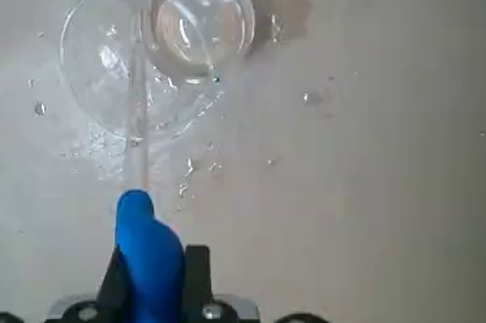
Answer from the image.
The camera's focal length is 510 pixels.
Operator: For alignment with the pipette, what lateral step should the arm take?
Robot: Left 0.5 cm.
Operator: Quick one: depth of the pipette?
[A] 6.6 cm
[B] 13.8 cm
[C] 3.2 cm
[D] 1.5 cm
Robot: [B]
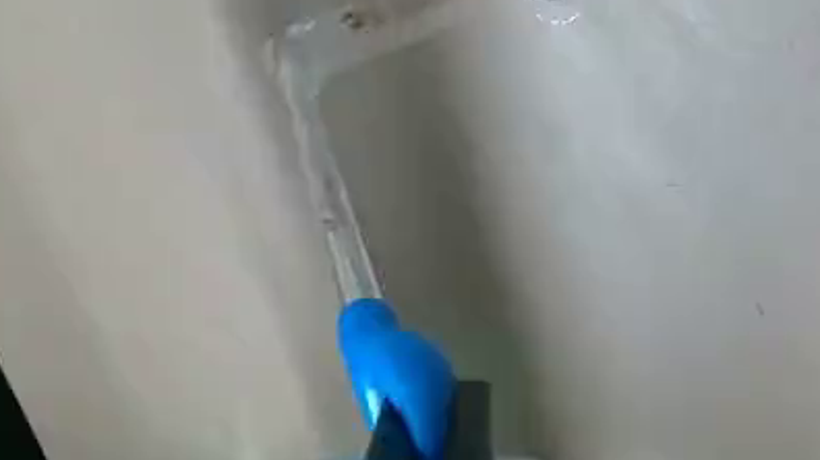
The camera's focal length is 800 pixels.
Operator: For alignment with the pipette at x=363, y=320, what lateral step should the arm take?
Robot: Left 1.5 cm.
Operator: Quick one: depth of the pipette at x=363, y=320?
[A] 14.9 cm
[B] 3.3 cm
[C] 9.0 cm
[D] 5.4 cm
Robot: [A]
